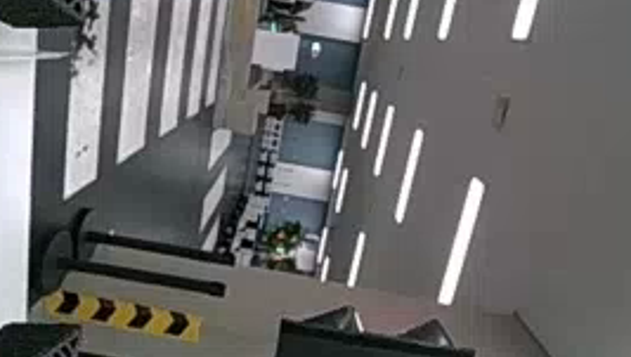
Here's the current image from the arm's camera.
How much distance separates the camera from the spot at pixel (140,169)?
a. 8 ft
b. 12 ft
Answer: b. 12 ft
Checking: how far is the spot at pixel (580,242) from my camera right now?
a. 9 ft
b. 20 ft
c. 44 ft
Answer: a. 9 ft
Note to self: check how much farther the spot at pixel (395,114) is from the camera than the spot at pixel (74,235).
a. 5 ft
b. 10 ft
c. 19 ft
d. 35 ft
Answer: c. 19 ft
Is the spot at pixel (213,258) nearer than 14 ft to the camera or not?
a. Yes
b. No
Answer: a. Yes
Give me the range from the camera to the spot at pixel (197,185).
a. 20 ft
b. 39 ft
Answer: a. 20 ft
